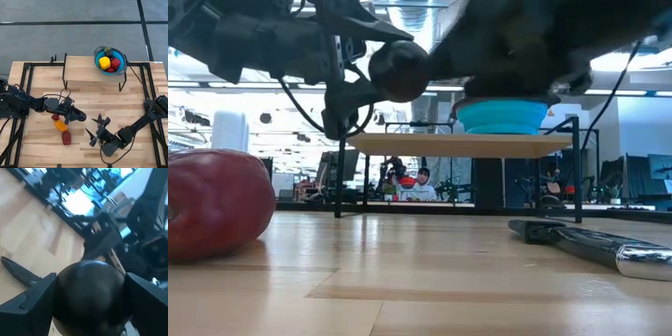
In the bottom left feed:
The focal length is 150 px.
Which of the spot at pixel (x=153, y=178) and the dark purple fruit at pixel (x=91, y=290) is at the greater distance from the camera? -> spot at pixel (x=153, y=178)
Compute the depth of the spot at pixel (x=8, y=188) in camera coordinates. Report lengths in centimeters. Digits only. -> 40.4
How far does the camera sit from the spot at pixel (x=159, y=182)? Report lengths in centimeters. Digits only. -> 28.5
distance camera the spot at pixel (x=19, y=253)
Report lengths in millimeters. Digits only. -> 297
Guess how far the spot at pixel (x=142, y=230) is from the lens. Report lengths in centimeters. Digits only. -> 27.6
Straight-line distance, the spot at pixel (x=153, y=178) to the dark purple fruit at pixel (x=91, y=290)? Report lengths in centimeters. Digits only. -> 29.4
